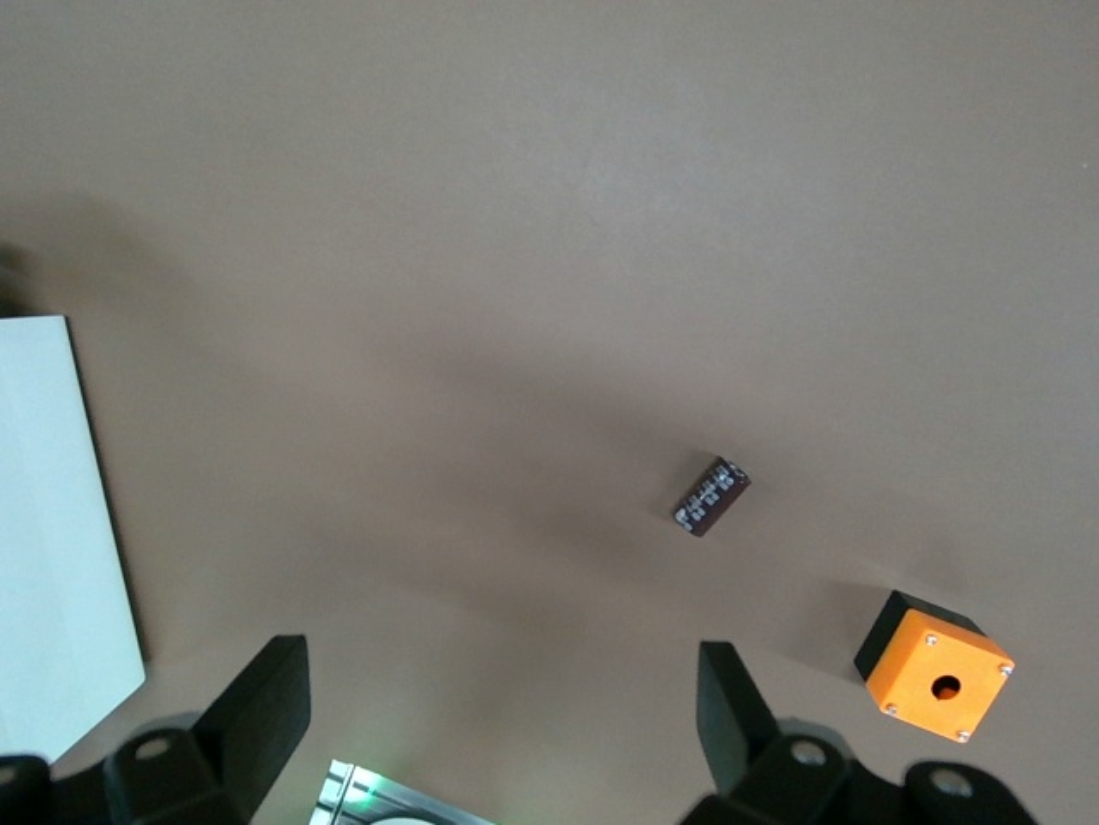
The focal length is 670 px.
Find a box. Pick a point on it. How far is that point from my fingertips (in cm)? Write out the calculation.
Where the fingertips would meet: at (509, 657), depth ≈ 16.4 cm
Box: at (935, 667), depth ≈ 49.3 cm
Ahead = object depth - fingertip depth = 49.3 - 16.4 = 32.9 cm
Right of the fingertips ≈ 29.6 cm
Down from the fingertips ≈ 12.9 cm
Straight-line distance = √(ahead² + right² + down²) = √(32.9² + 29.6² + 12.9²) = 46.1 cm
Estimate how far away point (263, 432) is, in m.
0.575
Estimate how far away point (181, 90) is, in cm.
51.6
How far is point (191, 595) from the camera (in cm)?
62.1
